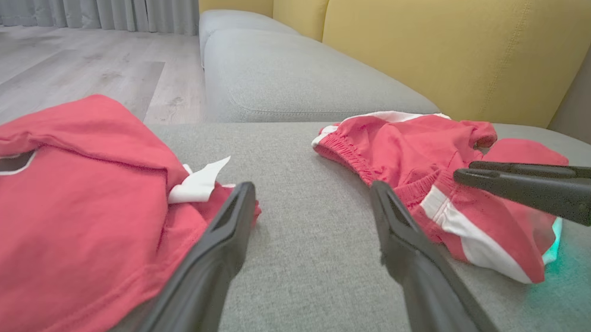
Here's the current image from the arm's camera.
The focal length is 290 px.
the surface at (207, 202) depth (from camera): 21 centimetres.
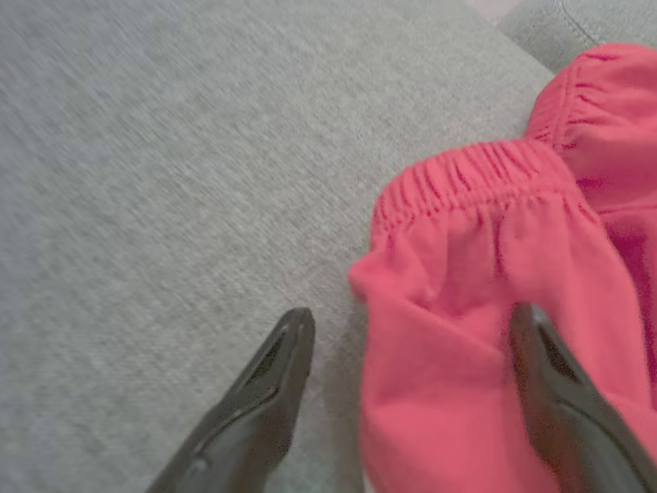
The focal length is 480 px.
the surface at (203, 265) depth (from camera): 12 centimetres.
